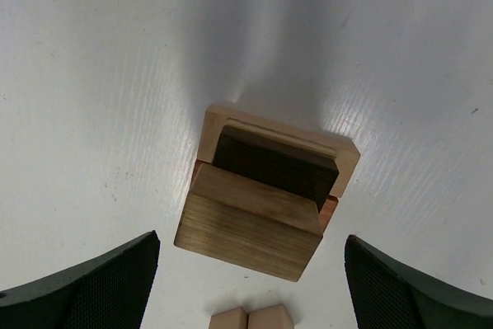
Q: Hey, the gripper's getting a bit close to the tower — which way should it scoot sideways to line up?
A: Right.
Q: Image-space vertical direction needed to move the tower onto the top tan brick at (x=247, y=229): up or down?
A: Down.
